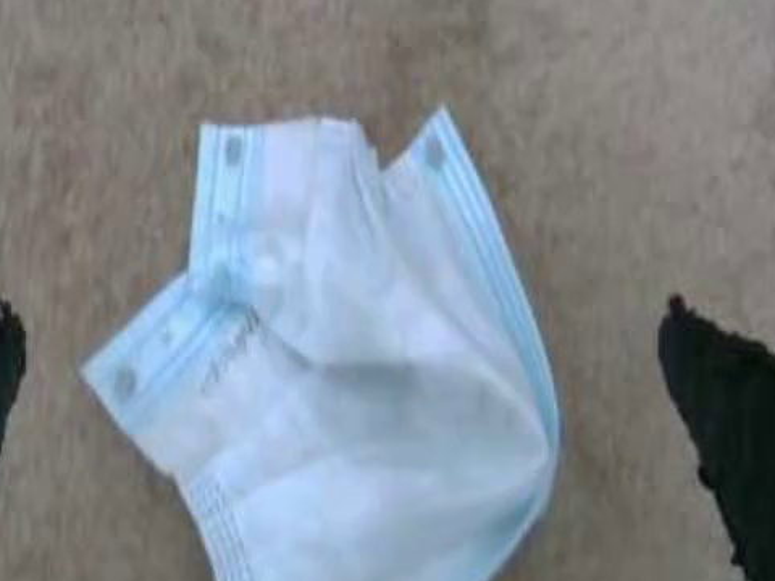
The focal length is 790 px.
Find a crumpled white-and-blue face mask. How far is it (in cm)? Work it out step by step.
Location: (347, 412)
Opposite edges: (166, 475), (530, 304)
Size in the image = √((530 - 166)² + (475 - 304)²) = 402 px
Real size ≈ 9.3 cm
Depth = focal length × real size / size in the image = 790 × 9.3 / 402 = 18.3 cm
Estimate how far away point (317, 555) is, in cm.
17.3
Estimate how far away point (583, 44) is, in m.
0.23
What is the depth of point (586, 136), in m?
0.22
